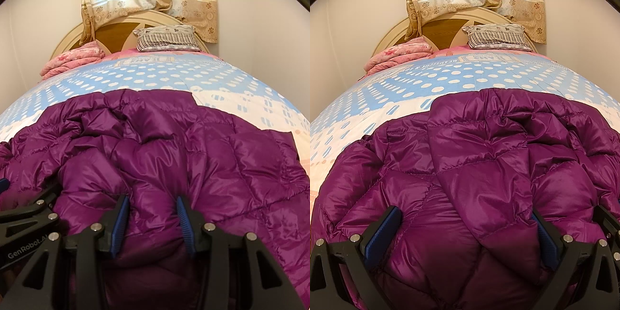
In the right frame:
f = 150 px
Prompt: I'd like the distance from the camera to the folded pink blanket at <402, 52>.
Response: 0.820 m

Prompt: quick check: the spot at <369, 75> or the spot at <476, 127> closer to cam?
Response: The spot at <476, 127>

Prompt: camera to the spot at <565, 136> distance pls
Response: 0.115 m

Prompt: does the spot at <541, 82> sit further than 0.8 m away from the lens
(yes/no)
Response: No

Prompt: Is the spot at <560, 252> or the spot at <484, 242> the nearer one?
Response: The spot at <560, 252>

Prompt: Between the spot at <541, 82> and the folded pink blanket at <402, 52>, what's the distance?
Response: 1.014 m

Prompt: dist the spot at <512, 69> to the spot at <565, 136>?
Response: 0.394 m

